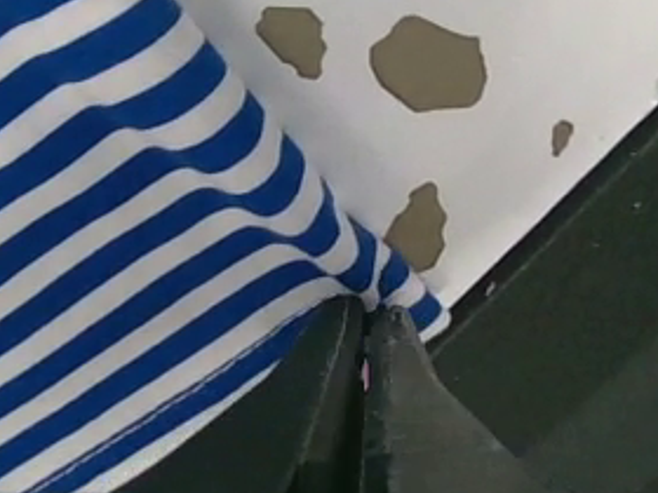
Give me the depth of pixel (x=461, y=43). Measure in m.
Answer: Approximately 0.13 m
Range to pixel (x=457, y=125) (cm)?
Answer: Approximately 14 cm
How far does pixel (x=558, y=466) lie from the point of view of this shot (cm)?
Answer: Approximately 18 cm
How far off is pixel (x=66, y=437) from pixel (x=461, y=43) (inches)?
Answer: Approximately 4 in
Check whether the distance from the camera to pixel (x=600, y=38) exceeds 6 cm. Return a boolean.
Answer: True
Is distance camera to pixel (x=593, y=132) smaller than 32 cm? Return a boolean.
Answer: True
